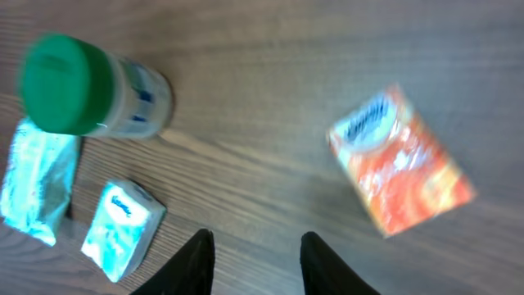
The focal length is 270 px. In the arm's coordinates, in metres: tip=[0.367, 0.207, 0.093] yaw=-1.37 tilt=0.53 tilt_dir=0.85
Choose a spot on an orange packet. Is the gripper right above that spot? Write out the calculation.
Orange packet: pixel (412, 183)
Going straight down, the gripper lands at: (309, 192)
Error right in the picture: about 0.062 m
Error up in the picture: about 0.014 m
Picture right, in the arm's axes = (cos(yaw), sin(yaw)) = (cos(-1.37), sin(-1.37)) = (0.199, -0.980)
Picture up, in the arm's axes = (-sin(yaw), cos(yaw)) = (0.980, 0.199)
Move = error right * picture right + error up * picture up = 0.062 * (0.199, -0.980) + 0.014 * (0.980, 0.199) = (0.026, -0.058) m
Target = tip + move = (0.367, 0.207) + (0.026, -0.058) = (0.393, 0.149) m
Distance to move = sqrt(0.026^2 + (-0.058)^2) = 0.064 m
Lined up (within 0.02 m)? 0.064 >= 0.02, so no
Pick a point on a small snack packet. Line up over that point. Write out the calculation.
Small snack packet: pixel (129, 212)
Going straight down, the gripper lands at: (309, 192)
Error right in the picture: about -0.149 m
Error up in the picture: about -0.023 m
Picture right, in the arm's axes = (cos(yaw), sin(yaw)) = (cos(-1.37), sin(-1.37)) = (0.199, -0.980)
Picture up, in the arm's axes = (-sin(yaw), cos(yaw)) = (0.980, 0.199)
Move = error right * picture right + error up * picture up = -0.149 * (0.199, -0.980) + (-0.023) * (0.980, 0.199) = (-0.052, 0.141) m
Target = tip + move = (0.367, 0.207) + (-0.052, 0.141) = (0.315, 0.348) m
Distance to move = sqrt((-0.052)^2 + 0.141^2) = 0.150 m
Already lined up (within 0.02 m)? 0.150 >= 0.02, so no
